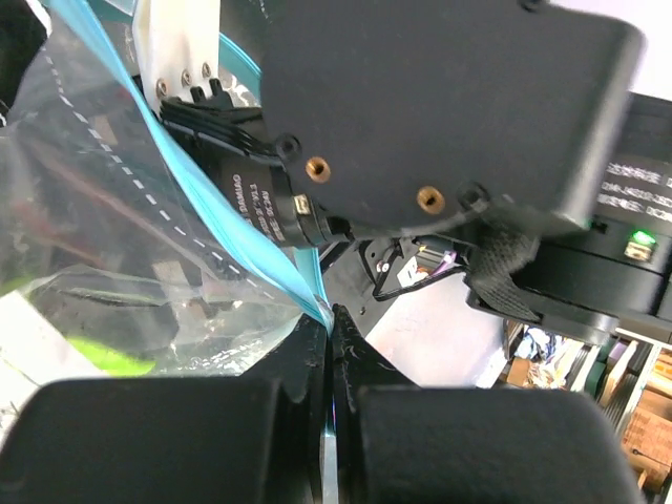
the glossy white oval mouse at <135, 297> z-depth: Not in frame.
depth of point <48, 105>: 8 in.
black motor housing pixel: <441, 117>
